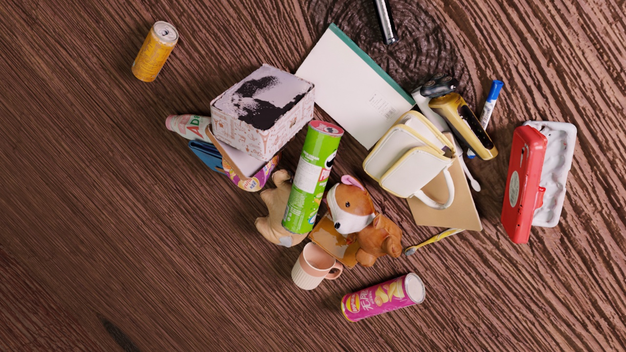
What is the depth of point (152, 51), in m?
0.97
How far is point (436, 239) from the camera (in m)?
0.92
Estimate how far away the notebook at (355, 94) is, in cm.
84.4
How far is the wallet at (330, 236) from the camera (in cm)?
104.6
